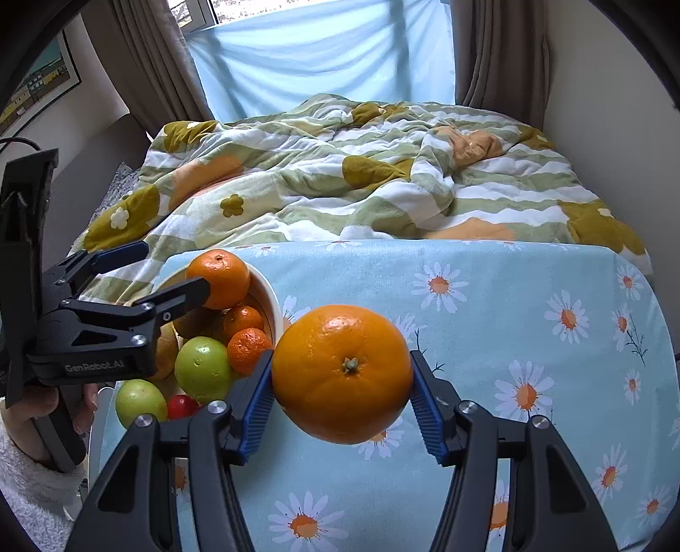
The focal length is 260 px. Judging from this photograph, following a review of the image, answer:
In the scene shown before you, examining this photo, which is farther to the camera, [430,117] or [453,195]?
[430,117]

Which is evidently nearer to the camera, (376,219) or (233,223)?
(376,219)

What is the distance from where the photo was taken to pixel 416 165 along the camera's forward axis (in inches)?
21.92

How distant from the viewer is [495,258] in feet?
0.786

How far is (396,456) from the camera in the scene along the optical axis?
15.6 cm

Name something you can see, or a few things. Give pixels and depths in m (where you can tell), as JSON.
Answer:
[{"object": "light blue daisy cloth", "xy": [510, 306], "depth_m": 0.207}, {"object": "bowl", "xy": [272, 306], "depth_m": 0.207}, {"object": "blue curtain", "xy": [323, 50]}]

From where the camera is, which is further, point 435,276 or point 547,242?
point 547,242

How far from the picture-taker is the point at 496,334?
0.641ft

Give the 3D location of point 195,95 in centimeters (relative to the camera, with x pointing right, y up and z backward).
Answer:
(-73.8, 94.3, -95.0)

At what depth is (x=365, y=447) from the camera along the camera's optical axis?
6.47 inches

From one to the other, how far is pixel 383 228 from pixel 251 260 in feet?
0.796

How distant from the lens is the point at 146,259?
587 millimetres

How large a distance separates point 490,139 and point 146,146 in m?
1.665

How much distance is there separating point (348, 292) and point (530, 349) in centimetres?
18.0

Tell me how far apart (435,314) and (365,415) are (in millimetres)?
158

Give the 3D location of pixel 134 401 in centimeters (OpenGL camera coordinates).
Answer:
(-16.6, -9.8, -14.3)

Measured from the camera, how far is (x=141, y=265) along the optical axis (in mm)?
582

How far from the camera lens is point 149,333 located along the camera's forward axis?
0.095 m
